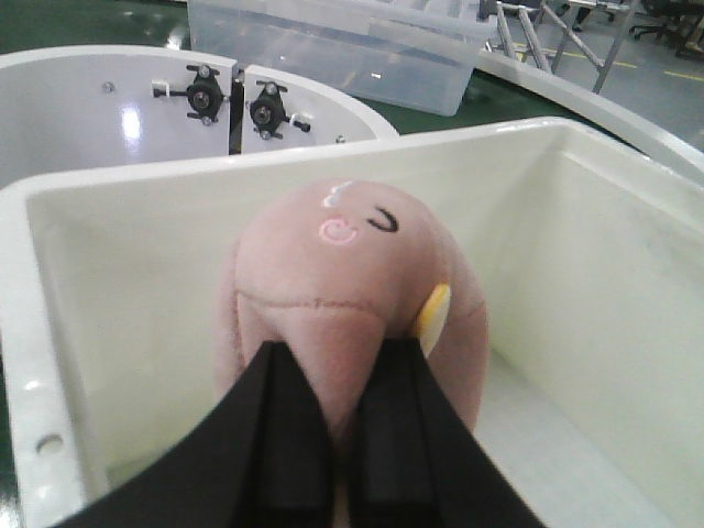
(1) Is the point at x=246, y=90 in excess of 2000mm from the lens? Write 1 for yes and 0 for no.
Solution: 0
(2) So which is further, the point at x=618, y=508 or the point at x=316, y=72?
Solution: the point at x=316, y=72
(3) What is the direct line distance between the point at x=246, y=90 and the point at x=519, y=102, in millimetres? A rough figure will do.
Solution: 569mm
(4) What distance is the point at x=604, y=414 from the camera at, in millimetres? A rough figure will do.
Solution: 429mm
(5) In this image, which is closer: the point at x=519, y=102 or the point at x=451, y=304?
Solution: the point at x=451, y=304
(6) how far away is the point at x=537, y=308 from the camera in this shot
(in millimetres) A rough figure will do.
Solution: 478mm
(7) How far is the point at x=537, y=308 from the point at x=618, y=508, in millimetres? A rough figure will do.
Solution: 161mm
